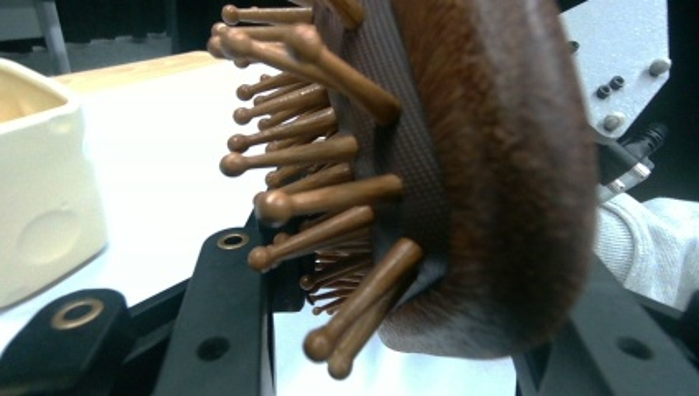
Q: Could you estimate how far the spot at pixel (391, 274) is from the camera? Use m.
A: About 0.064 meters
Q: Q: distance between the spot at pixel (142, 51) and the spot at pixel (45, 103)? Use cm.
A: About 227.4 centimeters
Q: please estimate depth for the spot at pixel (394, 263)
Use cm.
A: About 6.4 centimeters
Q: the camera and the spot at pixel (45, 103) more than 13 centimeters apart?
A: Yes
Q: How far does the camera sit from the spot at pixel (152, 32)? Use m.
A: About 2.149 meters
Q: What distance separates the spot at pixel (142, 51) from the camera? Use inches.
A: About 81.3 inches
